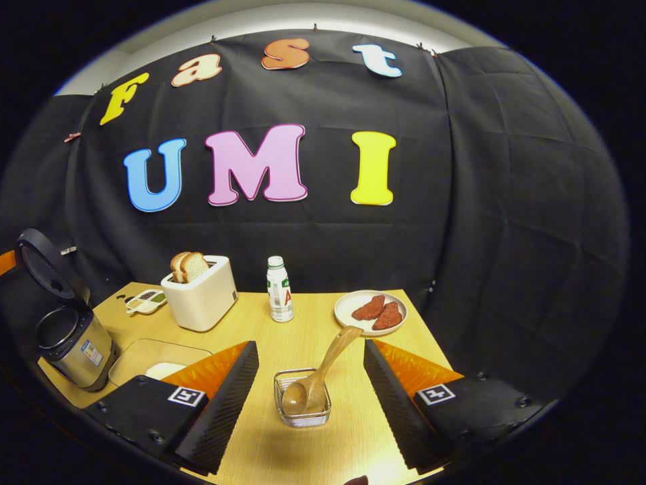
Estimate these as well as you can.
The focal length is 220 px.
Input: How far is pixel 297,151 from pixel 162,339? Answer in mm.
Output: ~790 millimeters
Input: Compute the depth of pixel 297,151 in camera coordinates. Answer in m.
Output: ~0.679 meters
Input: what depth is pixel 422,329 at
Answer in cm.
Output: ~46.2 centimeters
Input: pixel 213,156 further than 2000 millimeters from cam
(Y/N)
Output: N
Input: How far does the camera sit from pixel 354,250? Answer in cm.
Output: ~79.7 centimeters
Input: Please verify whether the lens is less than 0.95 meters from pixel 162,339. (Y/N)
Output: Y
